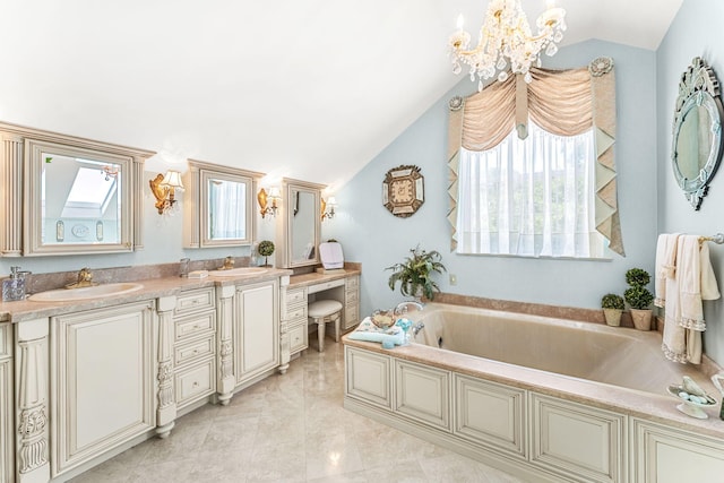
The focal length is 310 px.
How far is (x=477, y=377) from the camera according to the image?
1852 millimetres

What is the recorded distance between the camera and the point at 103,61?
1693mm

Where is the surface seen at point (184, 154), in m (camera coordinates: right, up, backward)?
(-1.45, 0.71, -2.57)

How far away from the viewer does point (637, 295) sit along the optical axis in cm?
243

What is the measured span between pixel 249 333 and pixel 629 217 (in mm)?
3268

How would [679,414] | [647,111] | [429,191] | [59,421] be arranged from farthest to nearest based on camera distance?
[429,191]
[647,111]
[59,421]
[679,414]

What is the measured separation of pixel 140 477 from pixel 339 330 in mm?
2341

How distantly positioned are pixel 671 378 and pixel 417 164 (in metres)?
2.73

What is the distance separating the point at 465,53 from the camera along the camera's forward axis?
5.71 feet

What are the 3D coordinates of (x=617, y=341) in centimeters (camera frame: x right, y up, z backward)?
(193, -75, -238)

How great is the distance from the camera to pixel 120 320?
1859 mm

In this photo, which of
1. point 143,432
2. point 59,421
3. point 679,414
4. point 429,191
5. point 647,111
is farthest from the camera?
point 429,191

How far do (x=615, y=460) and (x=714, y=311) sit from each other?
3.04 ft

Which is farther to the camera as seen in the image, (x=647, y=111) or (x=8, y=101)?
(x=647, y=111)

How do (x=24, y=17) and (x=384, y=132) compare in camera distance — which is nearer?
(x=24, y=17)

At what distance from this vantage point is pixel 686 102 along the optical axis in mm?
1824

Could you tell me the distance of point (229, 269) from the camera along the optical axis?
298cm

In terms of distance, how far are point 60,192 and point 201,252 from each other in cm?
106

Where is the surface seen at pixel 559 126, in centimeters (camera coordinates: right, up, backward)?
(171, 100, -272)

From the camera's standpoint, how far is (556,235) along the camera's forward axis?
2812mm

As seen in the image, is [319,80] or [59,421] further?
[319,80]

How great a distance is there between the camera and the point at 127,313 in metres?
1.89

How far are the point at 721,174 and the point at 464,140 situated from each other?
201 centimetres
